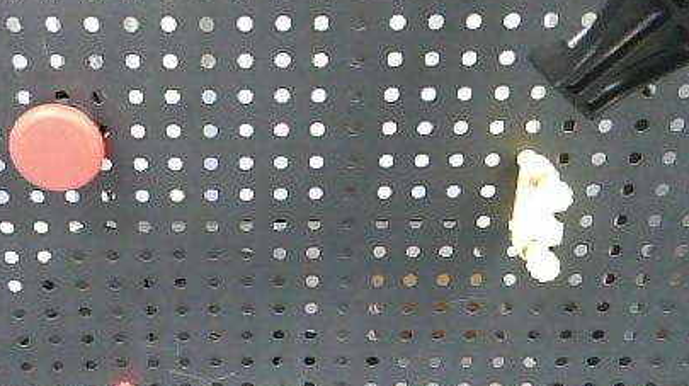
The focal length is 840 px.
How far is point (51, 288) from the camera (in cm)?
40.1
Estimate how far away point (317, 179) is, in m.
0.379
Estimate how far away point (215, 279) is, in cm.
40.4
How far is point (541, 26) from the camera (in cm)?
35.1
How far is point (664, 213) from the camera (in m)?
0.390
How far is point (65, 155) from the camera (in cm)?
34.5
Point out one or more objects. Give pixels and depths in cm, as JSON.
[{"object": "black perforated pegboard panel", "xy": [191, 235], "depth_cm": 39.2}, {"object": "yellow toggle handle", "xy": [545, 193], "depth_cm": 34.4}]
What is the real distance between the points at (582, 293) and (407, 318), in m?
0.086
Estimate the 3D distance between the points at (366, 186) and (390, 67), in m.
0.056
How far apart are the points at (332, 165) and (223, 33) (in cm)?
7.7
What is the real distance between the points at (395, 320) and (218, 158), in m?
0.121
